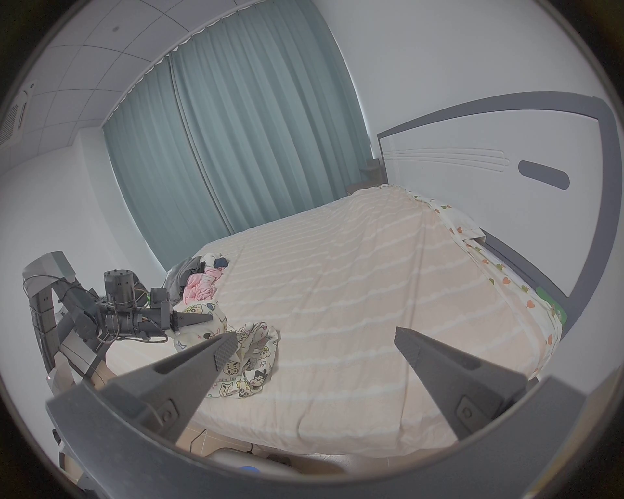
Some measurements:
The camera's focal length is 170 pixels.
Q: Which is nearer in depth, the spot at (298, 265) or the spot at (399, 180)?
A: The closer one is the spot at (298, 265).
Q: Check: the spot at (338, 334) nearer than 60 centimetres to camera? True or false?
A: True.
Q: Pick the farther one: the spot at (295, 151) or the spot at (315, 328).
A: The spot at (295, 151).
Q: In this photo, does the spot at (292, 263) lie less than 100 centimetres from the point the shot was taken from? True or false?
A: True.
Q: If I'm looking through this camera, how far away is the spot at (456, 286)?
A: About 32.1 centimetres.
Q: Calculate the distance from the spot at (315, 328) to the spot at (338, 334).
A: I'd say 6.7 centimetres.
